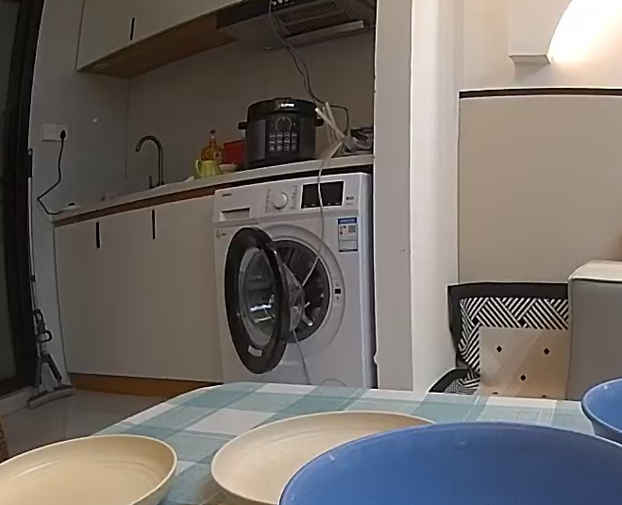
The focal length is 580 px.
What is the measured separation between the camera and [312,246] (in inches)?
76.39

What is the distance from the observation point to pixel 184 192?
236.5 cm

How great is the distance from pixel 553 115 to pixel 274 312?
4.185ft

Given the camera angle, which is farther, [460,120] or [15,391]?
[15,391]

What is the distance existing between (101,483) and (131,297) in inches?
86.85

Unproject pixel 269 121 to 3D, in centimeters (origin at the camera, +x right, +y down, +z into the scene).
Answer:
(-17.3, -49.3, 213.9)

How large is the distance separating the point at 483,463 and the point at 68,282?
2861 mm

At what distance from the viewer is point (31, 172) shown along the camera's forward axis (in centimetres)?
272.8

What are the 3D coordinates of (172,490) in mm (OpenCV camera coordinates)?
(-123, 185, 442)

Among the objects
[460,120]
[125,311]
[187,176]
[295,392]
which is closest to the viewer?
[295,392]

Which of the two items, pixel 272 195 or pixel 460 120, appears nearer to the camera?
pixel 272 195

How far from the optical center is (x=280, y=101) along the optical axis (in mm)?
2145

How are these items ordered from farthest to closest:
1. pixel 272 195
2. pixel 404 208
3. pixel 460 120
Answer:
pixel 460 120, pixel 272 195, pixel 404 208

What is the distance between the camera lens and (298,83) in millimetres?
2672

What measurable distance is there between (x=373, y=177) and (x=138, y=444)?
4.872 ft

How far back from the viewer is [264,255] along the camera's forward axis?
191.4 centimetres

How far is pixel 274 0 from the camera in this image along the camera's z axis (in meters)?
2.320

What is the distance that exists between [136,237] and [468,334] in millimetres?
1503

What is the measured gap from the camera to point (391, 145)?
72.73 inches

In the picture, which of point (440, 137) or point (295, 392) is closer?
point (295, 392)

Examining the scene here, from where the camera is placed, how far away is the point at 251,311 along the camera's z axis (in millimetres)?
2030

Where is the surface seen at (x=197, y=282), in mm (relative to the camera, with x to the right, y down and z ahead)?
(-464, 104, 2346)

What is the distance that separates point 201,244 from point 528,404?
74.09 inches
